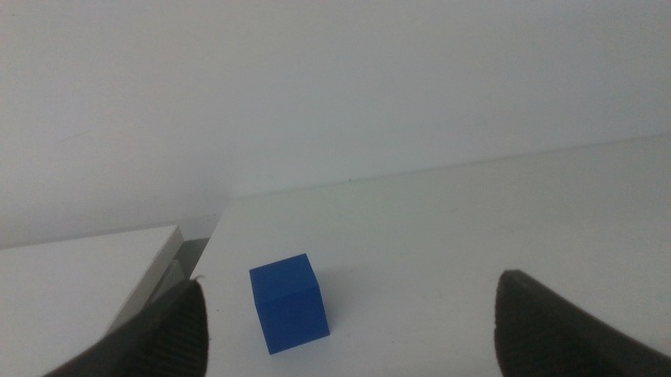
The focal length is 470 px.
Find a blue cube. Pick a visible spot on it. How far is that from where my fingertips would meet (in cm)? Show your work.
Where the fingertips would meet: pixel (355, 304), depth ~ 11.9 cm
Blue cube: pixel (285, 286), depth ~ 36.7 cm
Ahead = object depth - fingertip depth = 36.7 - 11.9 = 24.8 cm
Right of the fingertips ~ -4.6 cm
Down from the fingertips ~ 4.5 cm
Straight-line distance = sqrt(ahead**2 + right**2 + down**2) = sqrt(24.8**2 + (-4.6)**2 + 4.5**2) = 25.6 cm
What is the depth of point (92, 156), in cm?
64.1
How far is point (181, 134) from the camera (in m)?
0.625
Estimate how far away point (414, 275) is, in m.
0.437
